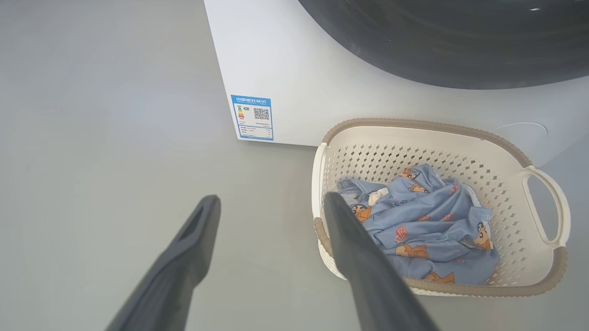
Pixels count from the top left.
the depth at the clothes at <418, 225>?
about 14.8 inches

What's the camera-distance offset of the washer at <285, 64> beyond the door at <446, 37>?
about 3.4 inches

Which of these is closer to the viewer: the surface at <215, 8> or the basket at <418, 124>?
the surface at <215, 8>

Let me know the depth of the surface at <555, 251>.
about 11.8 inches

